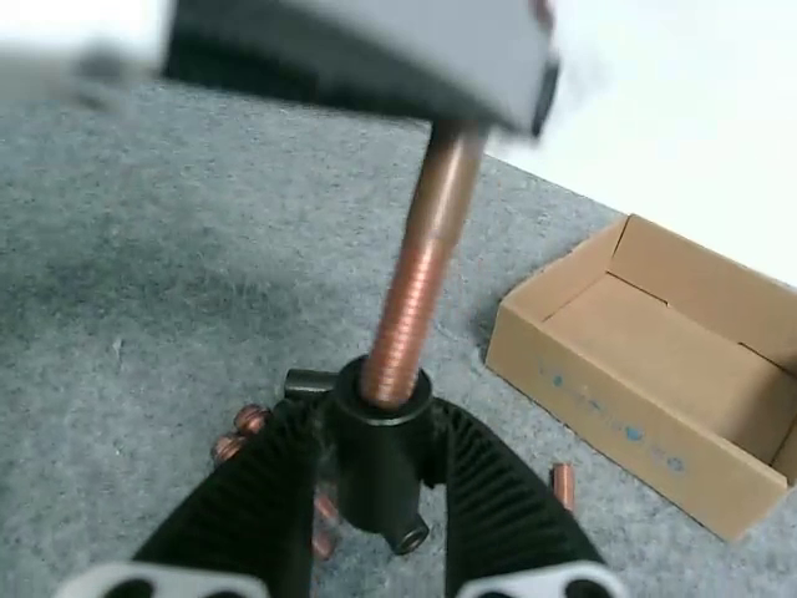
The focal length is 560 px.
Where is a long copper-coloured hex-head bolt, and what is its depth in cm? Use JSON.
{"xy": [430, 243], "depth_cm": 10.0}
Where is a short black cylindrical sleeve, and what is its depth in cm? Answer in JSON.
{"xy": [376, 466], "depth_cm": 11.1}
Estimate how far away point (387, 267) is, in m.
0.400
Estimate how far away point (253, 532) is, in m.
0.084
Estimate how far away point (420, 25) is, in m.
0.073
